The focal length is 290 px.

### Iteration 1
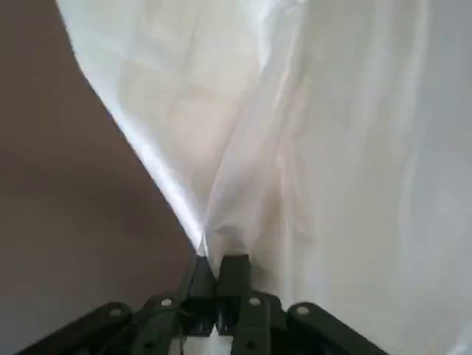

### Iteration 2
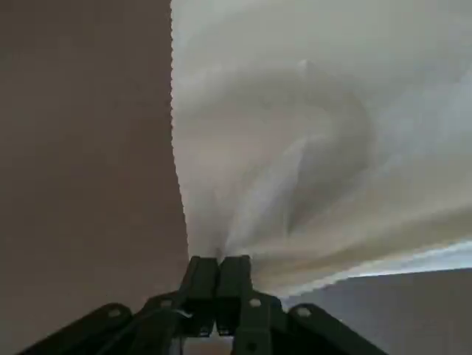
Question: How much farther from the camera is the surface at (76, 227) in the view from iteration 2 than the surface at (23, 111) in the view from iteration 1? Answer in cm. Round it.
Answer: 13 cm

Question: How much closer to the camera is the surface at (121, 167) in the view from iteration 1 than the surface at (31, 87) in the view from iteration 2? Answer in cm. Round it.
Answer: 5 cm


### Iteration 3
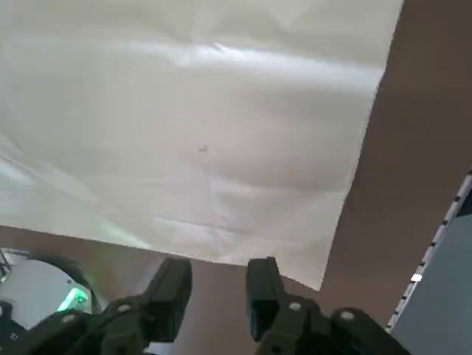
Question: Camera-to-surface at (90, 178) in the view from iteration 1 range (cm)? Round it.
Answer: 19 cm

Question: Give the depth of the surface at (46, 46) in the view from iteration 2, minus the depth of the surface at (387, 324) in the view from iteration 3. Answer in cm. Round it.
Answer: -27 cm


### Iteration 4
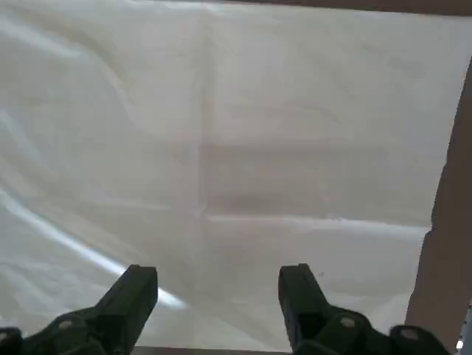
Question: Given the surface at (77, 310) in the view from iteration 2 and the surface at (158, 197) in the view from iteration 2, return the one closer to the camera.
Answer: the surface at (158, 197) in the view from iteration 2

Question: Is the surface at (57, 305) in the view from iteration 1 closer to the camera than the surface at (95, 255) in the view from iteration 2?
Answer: yes

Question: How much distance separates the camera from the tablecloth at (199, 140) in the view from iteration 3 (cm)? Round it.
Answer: 38 cm

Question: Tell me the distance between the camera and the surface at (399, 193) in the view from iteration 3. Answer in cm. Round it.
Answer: 37 cm

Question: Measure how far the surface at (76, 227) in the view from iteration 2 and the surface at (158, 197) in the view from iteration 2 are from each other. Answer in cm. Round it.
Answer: 11 cm

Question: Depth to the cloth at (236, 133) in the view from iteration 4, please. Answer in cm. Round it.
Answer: 51 cm

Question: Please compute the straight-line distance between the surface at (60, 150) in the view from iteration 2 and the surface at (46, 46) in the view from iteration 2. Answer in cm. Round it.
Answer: 9 cm

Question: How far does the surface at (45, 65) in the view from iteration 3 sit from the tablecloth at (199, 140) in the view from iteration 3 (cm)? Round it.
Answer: 21 cm

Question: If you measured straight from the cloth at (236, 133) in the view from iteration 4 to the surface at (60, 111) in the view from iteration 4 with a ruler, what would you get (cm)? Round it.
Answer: 31 cm

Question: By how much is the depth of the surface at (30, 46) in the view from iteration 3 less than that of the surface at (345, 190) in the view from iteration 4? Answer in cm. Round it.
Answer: 19 cm

